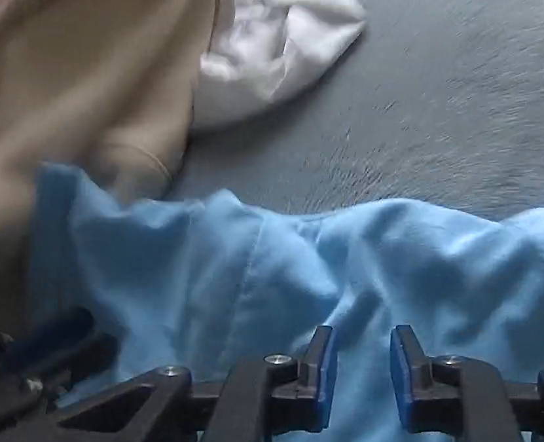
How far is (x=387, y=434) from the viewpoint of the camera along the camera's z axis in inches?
6.12

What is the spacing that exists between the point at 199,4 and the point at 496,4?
0.614 feet

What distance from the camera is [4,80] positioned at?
32.5 cm

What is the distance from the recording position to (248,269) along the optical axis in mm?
207

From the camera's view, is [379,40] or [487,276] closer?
[487,276]

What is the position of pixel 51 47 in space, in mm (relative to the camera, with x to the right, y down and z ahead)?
(-163, -122, 315)

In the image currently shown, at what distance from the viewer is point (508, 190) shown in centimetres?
19.9

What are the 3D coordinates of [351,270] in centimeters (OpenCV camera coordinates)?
(3.1, 2.0, 19.5)

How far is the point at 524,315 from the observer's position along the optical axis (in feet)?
0.503

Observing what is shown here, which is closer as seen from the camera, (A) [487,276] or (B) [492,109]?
(A) [487,276]

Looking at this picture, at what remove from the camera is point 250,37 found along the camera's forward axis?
0.309 meters

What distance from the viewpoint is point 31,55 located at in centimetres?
32.0

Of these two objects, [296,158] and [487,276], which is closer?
[487,276]

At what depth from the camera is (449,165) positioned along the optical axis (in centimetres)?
21.9

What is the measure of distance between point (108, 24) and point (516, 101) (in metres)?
0.256

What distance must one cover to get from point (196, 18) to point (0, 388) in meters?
0.244

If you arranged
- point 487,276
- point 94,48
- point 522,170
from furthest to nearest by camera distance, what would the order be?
point 94,48
point 522,170
point 487,276

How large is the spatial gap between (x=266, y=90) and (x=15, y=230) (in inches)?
6.95

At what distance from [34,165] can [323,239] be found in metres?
0.194

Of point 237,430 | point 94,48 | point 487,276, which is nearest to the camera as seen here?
point 237,430

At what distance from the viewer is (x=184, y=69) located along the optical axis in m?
0.302

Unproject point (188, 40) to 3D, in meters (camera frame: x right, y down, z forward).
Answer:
(-0.056, -0.114, 0.298)

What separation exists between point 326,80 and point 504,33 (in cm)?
10.8
